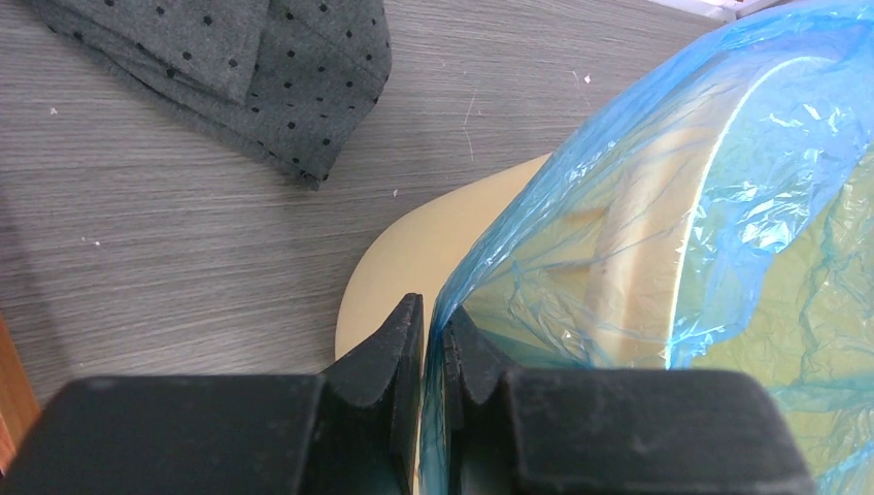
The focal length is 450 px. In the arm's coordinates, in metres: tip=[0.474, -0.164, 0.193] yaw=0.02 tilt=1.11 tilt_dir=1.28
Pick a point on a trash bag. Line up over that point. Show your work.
Trash bag: pixel (675, 255)
Spot straight below the gripper: (297, 310)
Offset right in the picture ≈ 0.026 m
Offset up in the picture ≈ 0.009 m
Picture right, in the arm's axes = (cos(yaw), sin(yaw)) = (cos(0.02), sin(0.02)) = (1.000, 0.020)
Picture up, in the arm's axes = (-sin(yaw), cos(yaw)) = (-0.020, 1.000)
Move = offset right × picture right + offset up × picture up = 0.026 × (1.000, 0.020) + 0.009 × (-0.020, 1.000) = (0.026, 0.010) m
Target = tip + move = (0.474, -0.164) + (0.026, 0.010) = (0.500, -0.154) m
Length of the move = √(0.026² + 0.010²) = 0.028 m
Lined up before moving (within 0.02 m)? 0.028 ≥ 0.02, so no
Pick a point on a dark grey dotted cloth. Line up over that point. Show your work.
Dark grey dotted cloth: pixel (265, 69)
Spot straight below the gripper: (297, 310)
Offset right in the picture ≈ -0.035 m
Offset up in the picture ≈ 0.141 m
Picture right, in the arm's axes = (cos(yaw), sin(yaw)) = (cos(0.02), sin(0.02)) = (1.000, 0.020)
Picture up, in the arm's axes = (-sin(yaw), cos(yaw)) = (-0.020, 1.000)
Move = offset right × picture right + offset up × picture up = -0.035 × (1.000, 0.020) + 0.141 × (-0.020, 1.000) = (-0.038, 0.140) m
Target = tip + move = (0.474, -0.164) + (-0.038, 0.140) = (0.436, -0.024) m
Length of the move = √((-0.038)² + 0.140²) = 0.145 m
Lined up before moving (within 0.02 m)? 0.145 ≥ 0.02, so no
